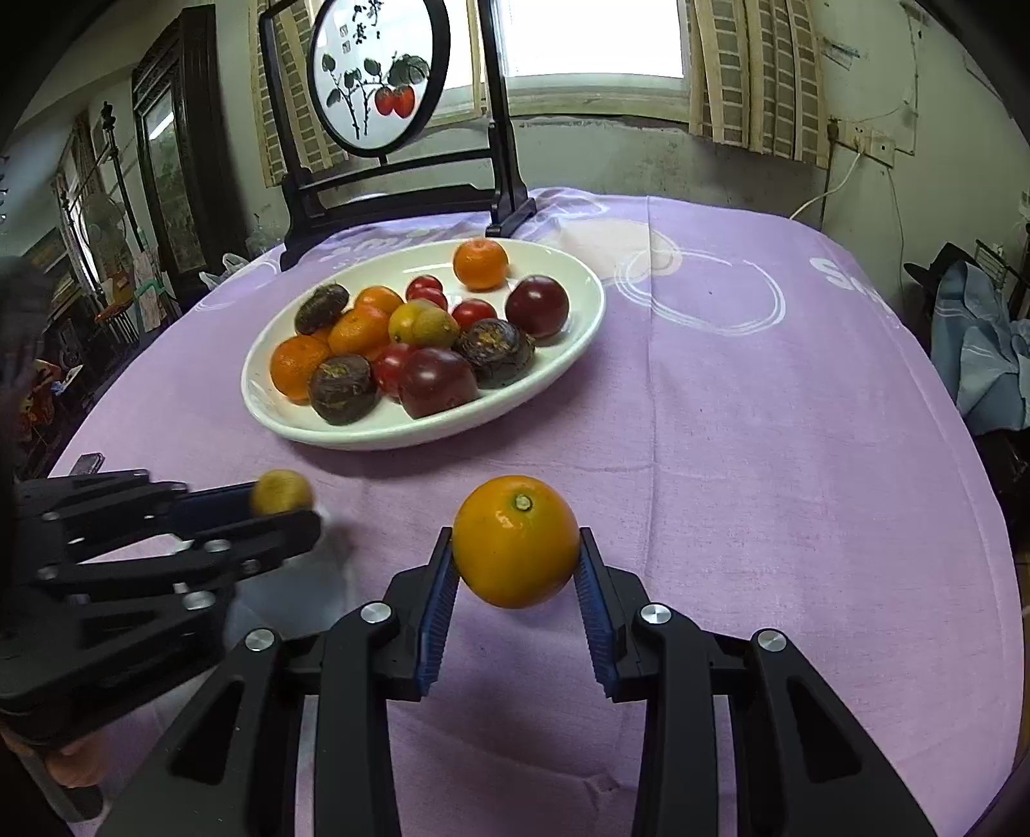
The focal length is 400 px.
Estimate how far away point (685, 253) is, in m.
0.330
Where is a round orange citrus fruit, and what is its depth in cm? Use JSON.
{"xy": [516, 533], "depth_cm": 9.6}
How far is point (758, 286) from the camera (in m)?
0.281
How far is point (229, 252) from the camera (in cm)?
117.0
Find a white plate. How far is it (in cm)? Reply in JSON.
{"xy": [420, 259], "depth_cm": 33.8}
